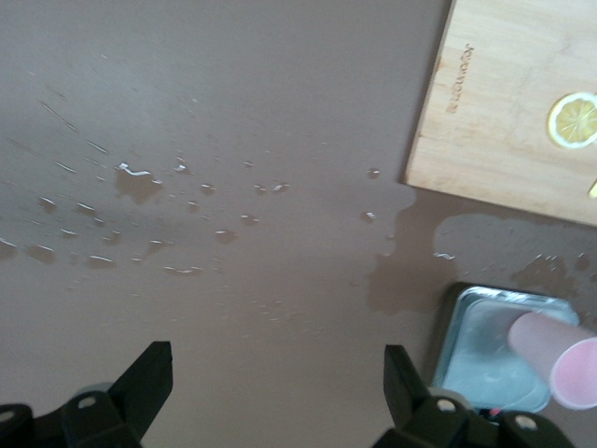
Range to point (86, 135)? 39 cm
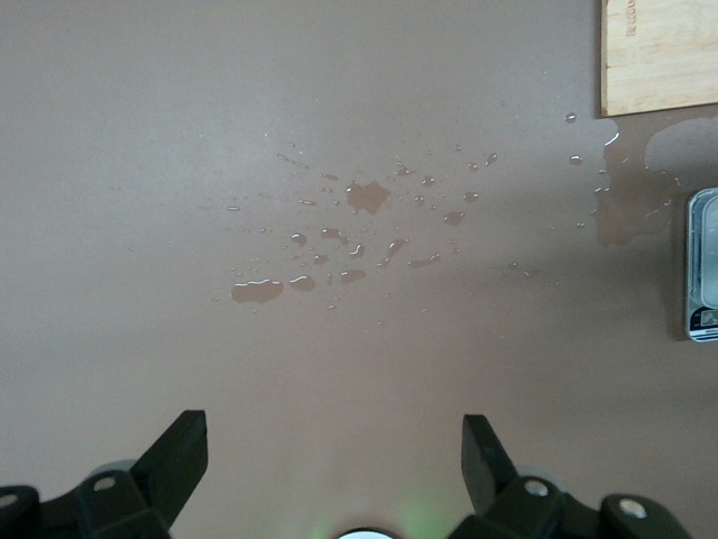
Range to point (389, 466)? 66 cm
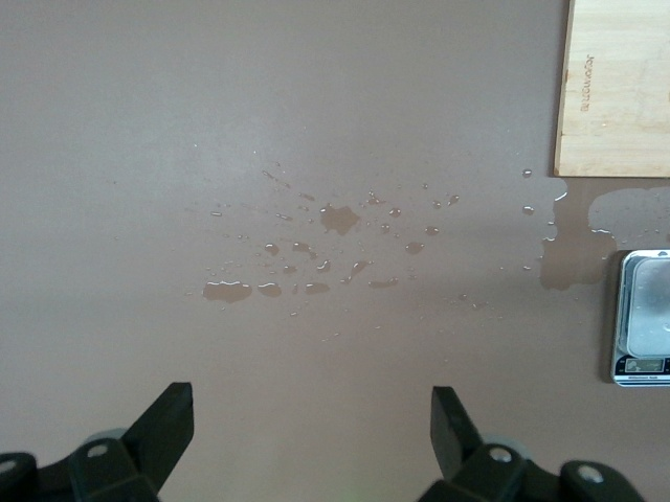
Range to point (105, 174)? 58 cm
